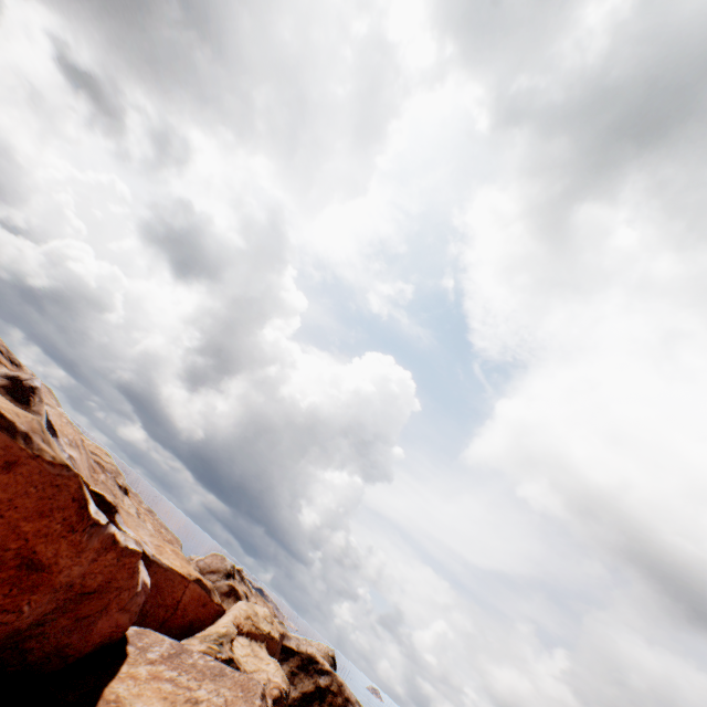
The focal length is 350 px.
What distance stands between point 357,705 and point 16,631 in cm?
3979

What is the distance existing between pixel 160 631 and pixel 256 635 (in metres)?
9.47

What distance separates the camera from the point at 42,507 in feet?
38.0

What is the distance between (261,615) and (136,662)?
22.3 metres

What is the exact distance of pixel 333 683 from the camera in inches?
1575

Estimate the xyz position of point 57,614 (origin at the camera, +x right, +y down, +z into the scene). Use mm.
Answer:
(-13584, 12010, 16250)

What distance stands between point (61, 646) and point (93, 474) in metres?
24.5

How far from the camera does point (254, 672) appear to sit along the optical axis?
30453 millimetres

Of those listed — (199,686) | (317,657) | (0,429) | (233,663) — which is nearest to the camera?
(0,429)

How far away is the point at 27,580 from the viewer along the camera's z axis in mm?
12633

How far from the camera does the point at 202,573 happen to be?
49438 mm

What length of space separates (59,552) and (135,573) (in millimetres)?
7892

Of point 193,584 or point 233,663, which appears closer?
point 233,663

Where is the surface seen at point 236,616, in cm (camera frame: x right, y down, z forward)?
(-1142, 2581, 3462)

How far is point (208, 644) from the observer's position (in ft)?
92.8

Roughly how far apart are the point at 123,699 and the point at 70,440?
2317 cm

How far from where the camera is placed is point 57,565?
13.4 metres

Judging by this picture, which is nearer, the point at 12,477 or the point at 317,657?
the point at 12,477

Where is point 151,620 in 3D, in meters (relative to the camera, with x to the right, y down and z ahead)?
(-17.34, 22.95, 30.41)

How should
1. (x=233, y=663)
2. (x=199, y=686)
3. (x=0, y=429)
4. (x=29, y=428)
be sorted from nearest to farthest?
(x=0, y=429), (x=29, y=428), (x=199, y=686), (x=233, y=663)

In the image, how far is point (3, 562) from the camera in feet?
38.1

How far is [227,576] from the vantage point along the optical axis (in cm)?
4981

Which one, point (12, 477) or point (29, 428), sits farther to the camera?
point (29, 428)
